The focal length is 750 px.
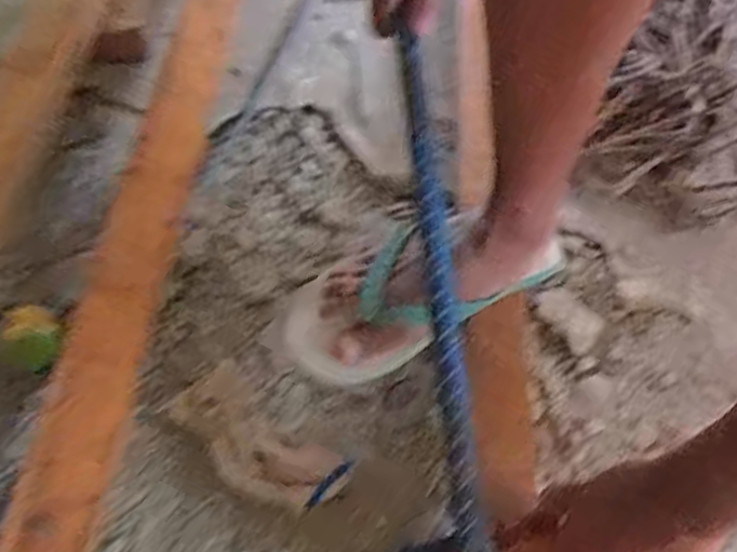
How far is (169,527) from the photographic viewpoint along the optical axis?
0.64 meters

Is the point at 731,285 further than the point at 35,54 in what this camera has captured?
No

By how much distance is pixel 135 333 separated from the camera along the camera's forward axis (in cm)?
62.4

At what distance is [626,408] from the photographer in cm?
67.5

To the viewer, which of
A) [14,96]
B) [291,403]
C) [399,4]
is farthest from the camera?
[14,96]

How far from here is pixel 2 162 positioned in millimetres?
775

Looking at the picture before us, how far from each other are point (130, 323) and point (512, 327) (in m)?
0.32

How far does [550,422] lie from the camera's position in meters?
0.68

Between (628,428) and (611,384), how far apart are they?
0.164 ft

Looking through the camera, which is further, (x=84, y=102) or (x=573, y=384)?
(x=84, y=102)

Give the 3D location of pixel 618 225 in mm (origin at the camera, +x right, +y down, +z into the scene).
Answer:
(274, -55, 791)

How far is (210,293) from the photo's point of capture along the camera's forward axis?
768 millimetres

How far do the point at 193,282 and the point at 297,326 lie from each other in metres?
0.16

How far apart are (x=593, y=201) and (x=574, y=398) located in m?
0.23

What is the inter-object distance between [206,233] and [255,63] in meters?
0.24

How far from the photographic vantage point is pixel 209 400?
0.67m

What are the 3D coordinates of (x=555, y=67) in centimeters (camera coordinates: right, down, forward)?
(12.4, -13.5, 48.4)

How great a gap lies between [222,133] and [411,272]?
33.8 cm

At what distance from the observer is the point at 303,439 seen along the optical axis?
2.213 feet

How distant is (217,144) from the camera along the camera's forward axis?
2.802 ft

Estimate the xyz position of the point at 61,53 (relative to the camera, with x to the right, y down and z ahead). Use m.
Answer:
(-0.312, -0.229, 0.849)

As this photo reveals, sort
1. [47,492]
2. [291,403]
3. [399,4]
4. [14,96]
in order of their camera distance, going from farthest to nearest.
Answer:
1. [14,96]
2. [291,403]
3. [399,4]
4. [47,492]

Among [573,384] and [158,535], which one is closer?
[158,535]
